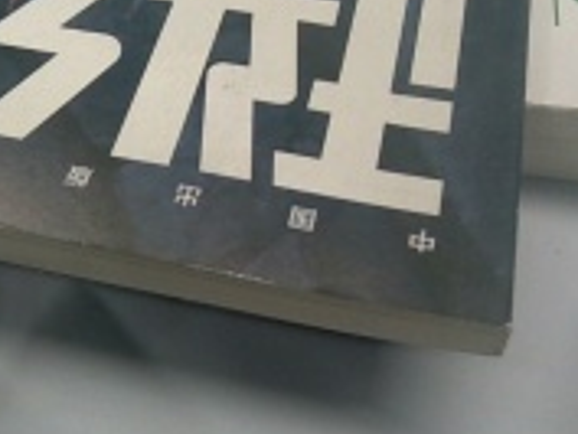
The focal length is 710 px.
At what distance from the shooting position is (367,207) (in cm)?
8.2

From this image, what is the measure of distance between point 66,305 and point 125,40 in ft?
0.128

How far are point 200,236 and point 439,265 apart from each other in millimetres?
26

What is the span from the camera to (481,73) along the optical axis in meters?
0.092

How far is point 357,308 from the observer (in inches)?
3.04

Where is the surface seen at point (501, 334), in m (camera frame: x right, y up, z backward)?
(0.022, -0.013, -0.076)

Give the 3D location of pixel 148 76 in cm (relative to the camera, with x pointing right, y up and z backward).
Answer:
(-1.8, 1.8, -9.1)

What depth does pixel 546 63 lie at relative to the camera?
103 mm

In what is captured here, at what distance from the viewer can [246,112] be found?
0.088 meters

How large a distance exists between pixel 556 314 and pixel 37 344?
0.075m

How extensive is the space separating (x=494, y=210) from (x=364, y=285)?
18 mm

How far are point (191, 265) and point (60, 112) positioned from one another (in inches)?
1.08

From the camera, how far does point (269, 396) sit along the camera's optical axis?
97mm

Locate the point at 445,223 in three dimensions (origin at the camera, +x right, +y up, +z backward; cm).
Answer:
(1.8, -0.1, -8.1)

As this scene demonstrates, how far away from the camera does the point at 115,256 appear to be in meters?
0.079

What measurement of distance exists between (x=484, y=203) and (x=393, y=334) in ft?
0.060

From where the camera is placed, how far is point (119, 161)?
8.4cm

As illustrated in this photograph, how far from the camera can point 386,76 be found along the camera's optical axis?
0.300 feet
